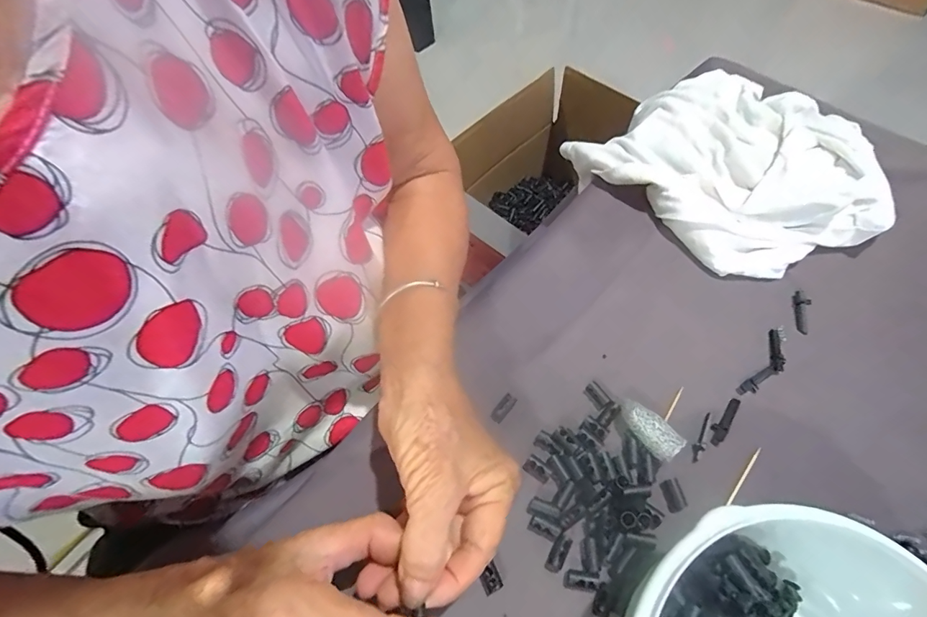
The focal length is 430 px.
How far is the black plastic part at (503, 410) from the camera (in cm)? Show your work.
Endpoints: (513, 395), (493, 421)
Real size ≈ 2.2 cm
Apparent size = √((513 − 493)² + (421 − 395)²) = 33 px
Distance = focal length × real size ÷ apparent size = 430 × 2.2 ÷ 33 = 28.7 cm
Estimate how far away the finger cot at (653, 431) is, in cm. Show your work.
Endpoints: (623, 401), (676, 455)
Real size ≈ 5.0 cm
Apparent size = √((676 − 623)² + (455 − 401)²) = 76 px
Distance = focal length × real size ÷ apparent size = 430 × 5.0 ÷ 76 = 28.3 cm
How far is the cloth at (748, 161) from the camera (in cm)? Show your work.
Endpoints: (576, 173), (885, 173)
Real size ≈ 27.1 cm
Apparent size = 885 − 576 = 309 px
Distance = focal length × real size ÷ apparent size = 430 × 27.1 ÷ 309 = 37.7 cm
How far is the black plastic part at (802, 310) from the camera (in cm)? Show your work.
Endpoints: (801, 290), (801, 334)
Real size ≈ 3.4 cm
Apparent size = 334 − 290 = 44 px
Distance = focal length × real size ÷ apparent size = 430 × 3.4 ÷ 44 = 33.2 cm
